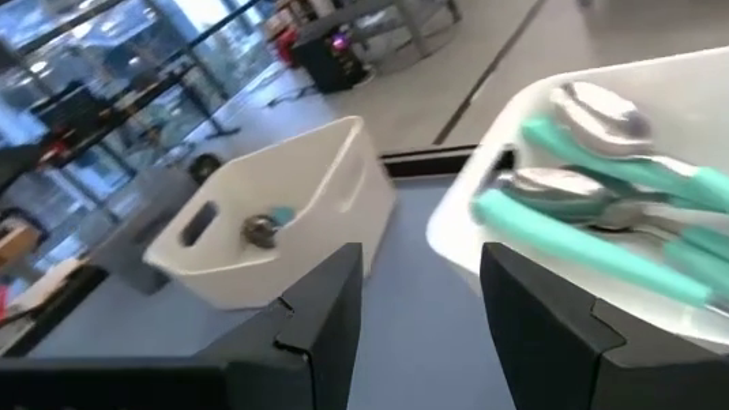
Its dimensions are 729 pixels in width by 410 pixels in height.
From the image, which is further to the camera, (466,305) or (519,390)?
(466,305)

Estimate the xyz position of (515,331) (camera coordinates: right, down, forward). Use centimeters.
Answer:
(3.0, 2.5, 8.5)

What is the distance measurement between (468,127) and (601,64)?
2.278ft

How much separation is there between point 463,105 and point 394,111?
715mm

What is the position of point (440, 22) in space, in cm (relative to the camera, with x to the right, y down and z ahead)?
(63.8, -151.8, 361.6)

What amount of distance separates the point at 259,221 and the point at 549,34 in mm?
2682

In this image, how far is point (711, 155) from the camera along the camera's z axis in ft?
0.60

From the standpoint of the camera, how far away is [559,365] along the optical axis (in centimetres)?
6.9

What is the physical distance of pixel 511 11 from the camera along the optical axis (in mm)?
3285

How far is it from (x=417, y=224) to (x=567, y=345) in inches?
12.02

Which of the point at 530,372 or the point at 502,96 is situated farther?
the point at 502,96

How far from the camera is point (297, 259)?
31.7 cm

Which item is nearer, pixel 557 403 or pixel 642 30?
pixel 557 403

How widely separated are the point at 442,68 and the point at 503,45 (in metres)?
0.50

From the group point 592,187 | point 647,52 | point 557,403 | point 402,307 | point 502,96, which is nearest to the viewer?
point 557,403

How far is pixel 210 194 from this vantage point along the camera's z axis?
462 millimetres

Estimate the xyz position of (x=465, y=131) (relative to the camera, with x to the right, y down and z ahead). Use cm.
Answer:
(52.9, -38.4, 228.5)

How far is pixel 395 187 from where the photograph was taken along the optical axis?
17.20 inches

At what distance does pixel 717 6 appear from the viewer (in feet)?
5.93

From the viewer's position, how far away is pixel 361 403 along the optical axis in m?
0.27

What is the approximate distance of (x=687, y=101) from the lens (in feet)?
0.58

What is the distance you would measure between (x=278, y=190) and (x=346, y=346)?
37.9 centimetres

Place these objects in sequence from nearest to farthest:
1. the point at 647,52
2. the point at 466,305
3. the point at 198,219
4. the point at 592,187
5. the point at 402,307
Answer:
the point at 592,187 < the point at 466,305 < the point at 402,307 < the point at 198,219 < the point at 647,52
